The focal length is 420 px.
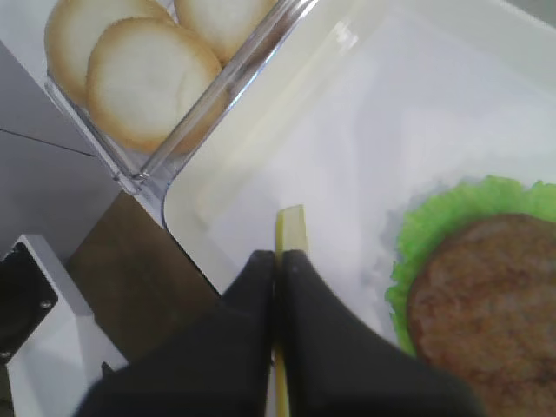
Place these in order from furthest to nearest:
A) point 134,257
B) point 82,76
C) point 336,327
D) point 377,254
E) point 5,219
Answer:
point 134,257 > point 5,219 > point 82,76 > point 377,254 > point 336,327

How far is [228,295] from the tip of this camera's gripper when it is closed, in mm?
35

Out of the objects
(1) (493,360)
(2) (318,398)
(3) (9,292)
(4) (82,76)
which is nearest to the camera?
(2) (318,398)

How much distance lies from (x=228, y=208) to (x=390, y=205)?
113 millimetres

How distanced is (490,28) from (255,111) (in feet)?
0.49

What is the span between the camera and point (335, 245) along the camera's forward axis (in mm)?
264

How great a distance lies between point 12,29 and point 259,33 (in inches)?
12.08

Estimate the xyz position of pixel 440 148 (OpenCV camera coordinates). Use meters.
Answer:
(0.093, -0.027, 0.248)

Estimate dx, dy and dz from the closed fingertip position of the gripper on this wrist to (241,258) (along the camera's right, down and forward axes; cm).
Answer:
(-2.6, 1.8, 16.8)

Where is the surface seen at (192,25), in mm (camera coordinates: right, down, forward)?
(-60, -116, 291)

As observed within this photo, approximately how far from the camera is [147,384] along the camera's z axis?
53mm

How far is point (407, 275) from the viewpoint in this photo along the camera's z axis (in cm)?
22.0

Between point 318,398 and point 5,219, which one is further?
point 5,219

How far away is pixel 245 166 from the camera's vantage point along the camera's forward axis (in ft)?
0.98

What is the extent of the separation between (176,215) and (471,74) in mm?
206

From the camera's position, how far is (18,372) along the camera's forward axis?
42.0 cm

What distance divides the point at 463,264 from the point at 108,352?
14.26 inches

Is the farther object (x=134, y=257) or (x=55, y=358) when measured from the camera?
(x=134, y=257)

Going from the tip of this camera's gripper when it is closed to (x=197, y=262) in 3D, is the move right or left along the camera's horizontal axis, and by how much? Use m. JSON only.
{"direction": "left", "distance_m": 0.053}

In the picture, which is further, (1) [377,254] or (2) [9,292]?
(2) [9,292]

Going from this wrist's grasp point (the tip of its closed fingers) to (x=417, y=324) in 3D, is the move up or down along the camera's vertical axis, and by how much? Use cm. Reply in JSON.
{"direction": "down", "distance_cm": 3.5}

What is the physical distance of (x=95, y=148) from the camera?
295 millimetres

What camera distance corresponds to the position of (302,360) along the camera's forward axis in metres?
0.06

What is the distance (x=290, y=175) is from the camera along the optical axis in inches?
11.17

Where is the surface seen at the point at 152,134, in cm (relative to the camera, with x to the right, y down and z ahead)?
(-8.3, -4.0, 27.6)

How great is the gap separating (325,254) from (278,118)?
3.89 inches

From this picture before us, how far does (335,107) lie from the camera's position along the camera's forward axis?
278 mm
